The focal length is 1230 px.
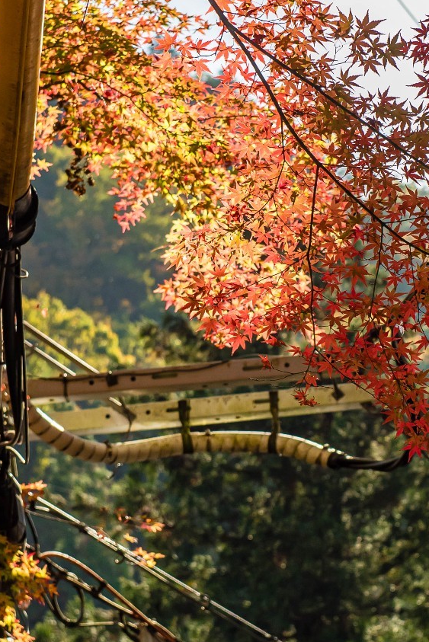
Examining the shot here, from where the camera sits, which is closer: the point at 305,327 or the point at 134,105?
the point at 305,327

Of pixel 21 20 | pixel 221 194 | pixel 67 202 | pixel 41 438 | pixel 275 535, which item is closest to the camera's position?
pixel 21 20

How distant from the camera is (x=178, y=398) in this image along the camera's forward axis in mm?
6353

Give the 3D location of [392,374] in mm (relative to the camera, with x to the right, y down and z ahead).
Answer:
(540, 162, 3683)

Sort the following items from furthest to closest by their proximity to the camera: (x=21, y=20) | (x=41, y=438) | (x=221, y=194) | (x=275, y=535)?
(x=275, y=535)
(x=41, y=438)
(x=221, y=194)
(x=21, y=20)

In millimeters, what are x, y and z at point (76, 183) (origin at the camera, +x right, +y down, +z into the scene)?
(-601, -604, 5432)

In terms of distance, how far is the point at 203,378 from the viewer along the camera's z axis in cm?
585

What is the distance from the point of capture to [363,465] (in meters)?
5.54

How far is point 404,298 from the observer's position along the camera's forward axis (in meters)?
3.62

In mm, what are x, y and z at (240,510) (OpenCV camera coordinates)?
(420, 3035, 19601)

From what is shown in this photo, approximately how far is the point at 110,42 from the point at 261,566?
1470cm

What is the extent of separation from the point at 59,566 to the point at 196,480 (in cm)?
1358

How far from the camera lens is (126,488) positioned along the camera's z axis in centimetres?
2040

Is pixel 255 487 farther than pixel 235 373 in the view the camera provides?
Yes

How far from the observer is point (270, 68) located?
3693mm

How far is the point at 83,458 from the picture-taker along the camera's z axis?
245 inches

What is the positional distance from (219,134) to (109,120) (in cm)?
57

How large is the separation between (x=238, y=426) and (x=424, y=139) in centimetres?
1337

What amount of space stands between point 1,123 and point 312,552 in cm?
1536

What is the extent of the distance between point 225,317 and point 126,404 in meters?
2.27

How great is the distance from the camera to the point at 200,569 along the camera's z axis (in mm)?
19345

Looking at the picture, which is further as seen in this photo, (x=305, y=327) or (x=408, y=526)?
(x=408, y=526)

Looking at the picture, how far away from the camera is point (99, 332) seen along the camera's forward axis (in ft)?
134
